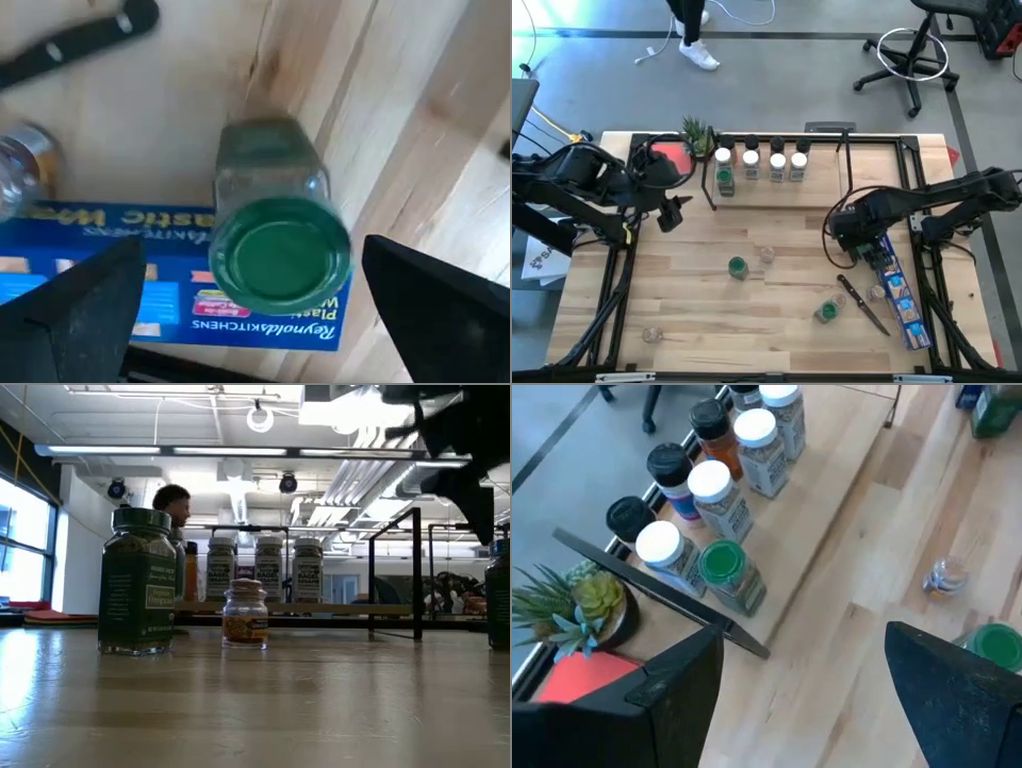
1. Compute the distance from the fingertips to the green-capped jar at (280, 254). Roughly is fine. Say it as you would aloud.
one centimetre
